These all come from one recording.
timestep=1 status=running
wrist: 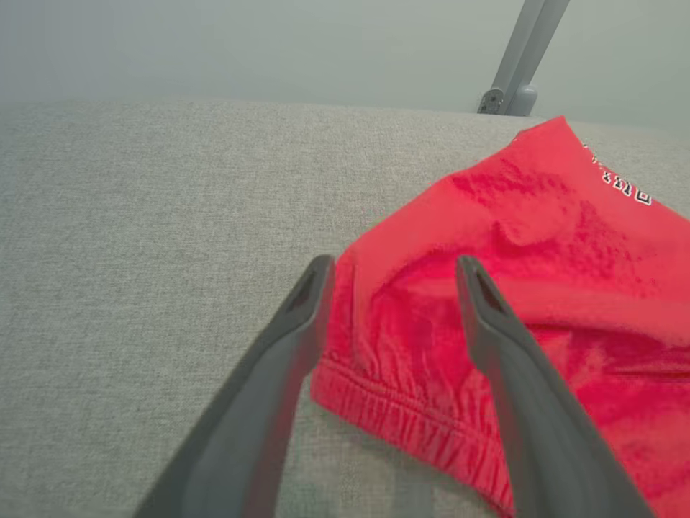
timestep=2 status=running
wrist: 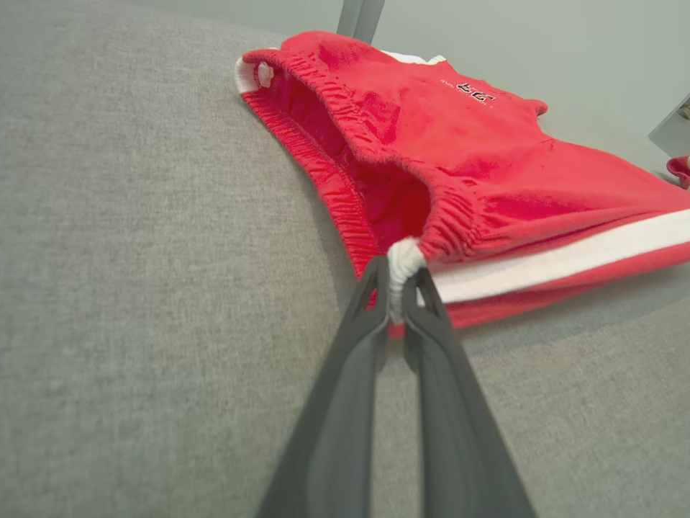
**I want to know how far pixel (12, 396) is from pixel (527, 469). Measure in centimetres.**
roughly 16.3 centimeters

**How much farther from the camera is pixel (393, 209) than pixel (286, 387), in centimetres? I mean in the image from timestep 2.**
roughly 4.0 centimeters

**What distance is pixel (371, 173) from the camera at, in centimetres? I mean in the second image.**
roughly 16.7 centimeters

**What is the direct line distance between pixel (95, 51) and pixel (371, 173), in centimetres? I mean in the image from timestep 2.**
roughly 16.1 centimeters

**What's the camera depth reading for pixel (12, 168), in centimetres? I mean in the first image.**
roughly 21.3 centimeters

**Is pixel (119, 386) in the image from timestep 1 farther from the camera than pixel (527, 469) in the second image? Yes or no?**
yes

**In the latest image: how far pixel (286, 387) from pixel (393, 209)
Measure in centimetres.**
roughly 8.6 centimeters

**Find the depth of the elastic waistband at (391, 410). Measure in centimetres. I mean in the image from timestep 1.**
roughly 14.3 centimeters

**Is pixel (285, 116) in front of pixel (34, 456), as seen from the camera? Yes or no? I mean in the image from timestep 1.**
no

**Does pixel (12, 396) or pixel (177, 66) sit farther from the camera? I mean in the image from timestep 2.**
pixel (177, 66)

